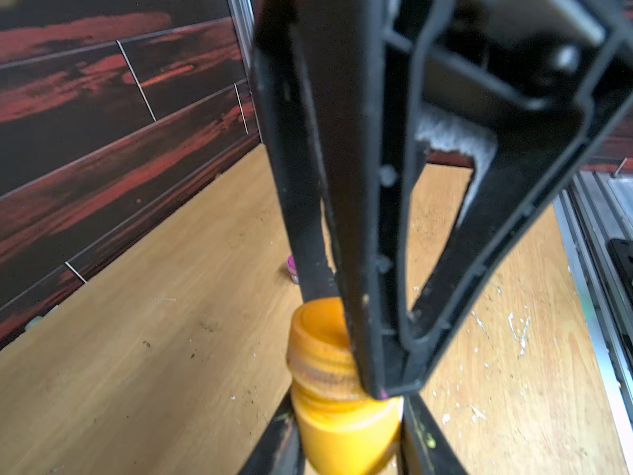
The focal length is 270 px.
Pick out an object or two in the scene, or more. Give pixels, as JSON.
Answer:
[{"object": "orange paint jar", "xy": [339, 446]}]

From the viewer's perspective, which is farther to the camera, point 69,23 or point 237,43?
point 237,43

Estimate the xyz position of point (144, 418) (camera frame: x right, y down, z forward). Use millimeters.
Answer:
(-176, 175, 296)

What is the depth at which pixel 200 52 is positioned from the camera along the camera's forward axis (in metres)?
0.549

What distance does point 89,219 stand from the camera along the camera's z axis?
44.6 centimetres

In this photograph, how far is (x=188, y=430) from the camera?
28.0cm

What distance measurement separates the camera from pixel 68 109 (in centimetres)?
39.7

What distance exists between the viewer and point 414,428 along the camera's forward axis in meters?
0.067

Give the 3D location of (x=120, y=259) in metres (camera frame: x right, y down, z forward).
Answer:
(-0.321, 0.034, 0.482)

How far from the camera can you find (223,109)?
62.9cm

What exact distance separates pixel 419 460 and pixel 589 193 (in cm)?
64.0

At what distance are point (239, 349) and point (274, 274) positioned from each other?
111mm

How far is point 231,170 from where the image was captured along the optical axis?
663 mm

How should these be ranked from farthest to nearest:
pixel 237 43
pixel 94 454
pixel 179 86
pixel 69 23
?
pixel 237 43 → pixel 179 86 → pixel 69 23 → pixel 94 454

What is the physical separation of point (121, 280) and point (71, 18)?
1.081 ft

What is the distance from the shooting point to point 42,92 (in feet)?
1.220

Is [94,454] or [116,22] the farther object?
[116,22]

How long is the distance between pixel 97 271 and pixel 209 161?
11.12 inches
